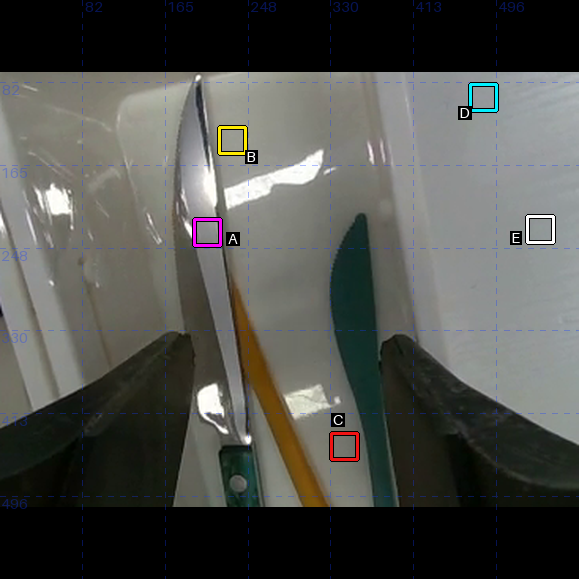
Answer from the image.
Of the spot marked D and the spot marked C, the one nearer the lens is the spot marked D.
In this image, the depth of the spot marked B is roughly 196 mm.
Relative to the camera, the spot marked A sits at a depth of 203 mm.
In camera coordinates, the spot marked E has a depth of 192 mm.
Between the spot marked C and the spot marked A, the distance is 87 mm.
